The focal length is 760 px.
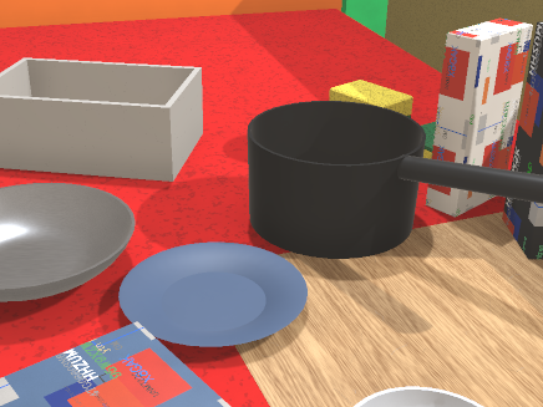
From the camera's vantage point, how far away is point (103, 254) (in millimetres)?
681

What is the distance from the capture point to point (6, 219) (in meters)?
0.727

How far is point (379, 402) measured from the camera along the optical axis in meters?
0.496

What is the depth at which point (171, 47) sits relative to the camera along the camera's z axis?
1340 mm

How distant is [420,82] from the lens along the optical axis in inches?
46.43

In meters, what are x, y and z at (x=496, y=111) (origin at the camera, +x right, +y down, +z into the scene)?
(0.222, -0.091, 0.764)

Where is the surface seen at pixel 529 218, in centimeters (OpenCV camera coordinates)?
(23.6, 1.4, 70.5)

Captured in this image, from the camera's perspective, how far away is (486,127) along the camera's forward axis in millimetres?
761

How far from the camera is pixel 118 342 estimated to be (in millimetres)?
508

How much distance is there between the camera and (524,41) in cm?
75.5

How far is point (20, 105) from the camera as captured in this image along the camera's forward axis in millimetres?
833
